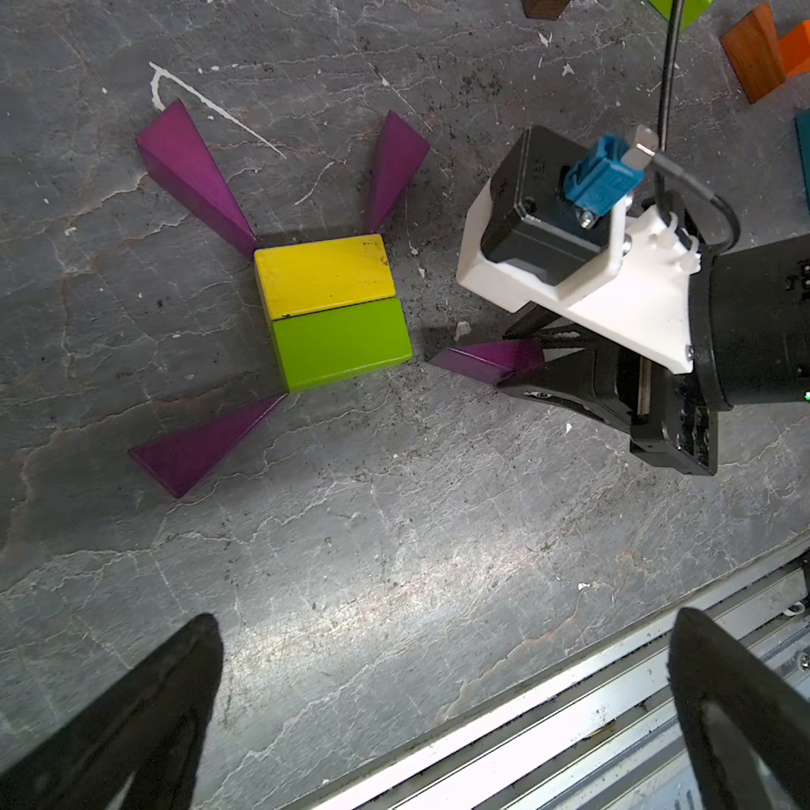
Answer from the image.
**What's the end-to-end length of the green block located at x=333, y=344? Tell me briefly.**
60 millimeters end to end.

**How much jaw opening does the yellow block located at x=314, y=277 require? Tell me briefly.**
Around 29 millimeters across.

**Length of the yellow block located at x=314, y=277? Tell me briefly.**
It measures roughly 60 millimeters.

